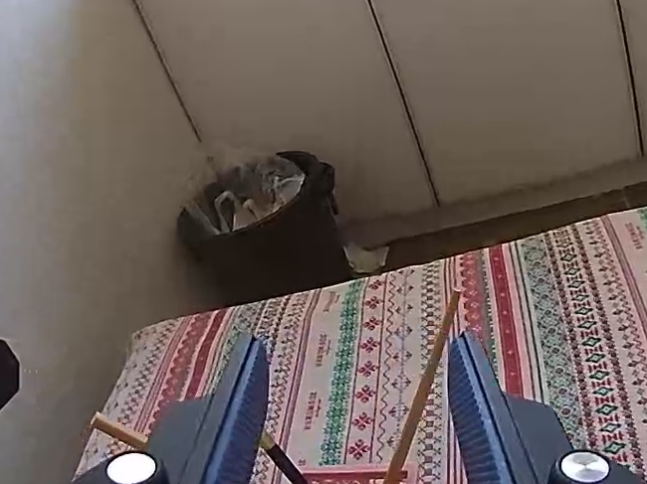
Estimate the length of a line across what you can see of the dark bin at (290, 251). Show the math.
Physical size ≈ 25.1 cm
Edge pixels: (184, 244), (334, 212)
Apparent size = √((334 - 184)² + (244 - 212)²) = 153 px
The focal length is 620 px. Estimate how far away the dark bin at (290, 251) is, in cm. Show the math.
Depth = focal length × physical size / apparent size = 620 × 25.1 / 153 = 101.7 cm
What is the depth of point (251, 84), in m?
1.073
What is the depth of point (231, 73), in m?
1.065
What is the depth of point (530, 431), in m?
0.088
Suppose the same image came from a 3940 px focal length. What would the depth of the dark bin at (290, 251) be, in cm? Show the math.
Depth = focal length × physical size / apparent size = 3940 × 25.1 / 153 = 646.4 cm
